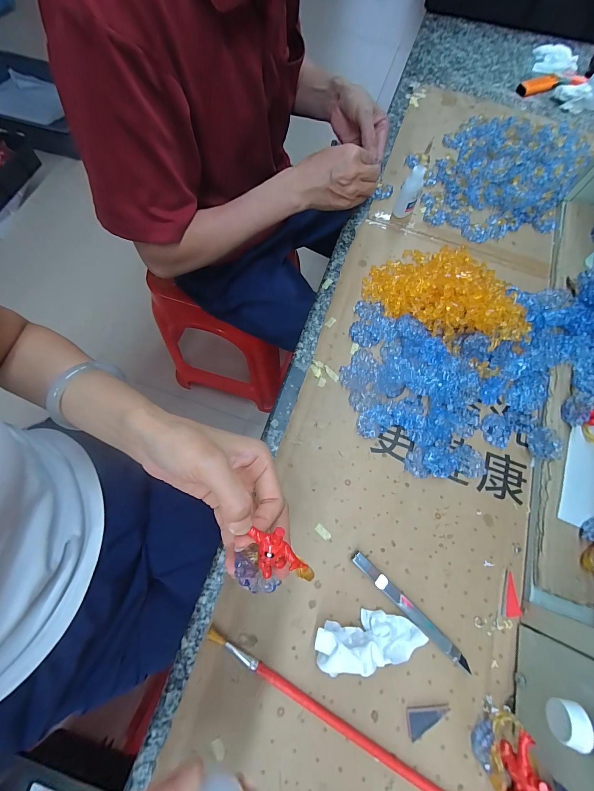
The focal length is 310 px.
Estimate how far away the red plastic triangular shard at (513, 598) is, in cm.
30.2
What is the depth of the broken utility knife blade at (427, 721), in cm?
26.6
